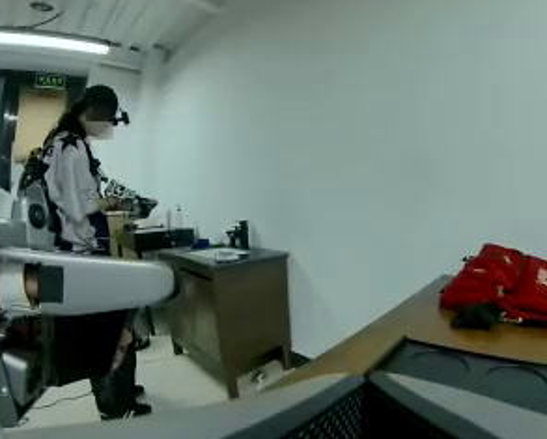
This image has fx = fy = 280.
* **dist point 435,139 to the box near 491,374:** 3.1ft.
* **depth at the box near 491,374:** 0.8ft.
* **range to point 331,86:** 4.5ft.
* **viewer distance to point 310,51:** 4.8ft.
